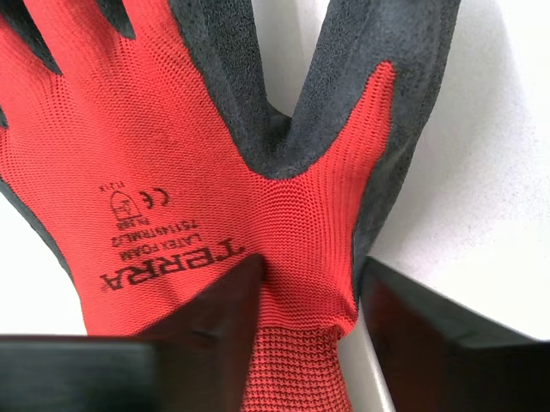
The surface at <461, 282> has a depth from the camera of 106mm.
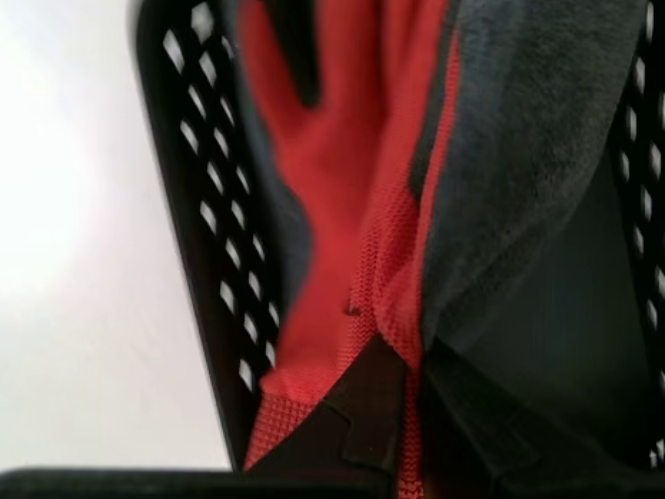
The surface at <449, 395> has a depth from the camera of 76mm.
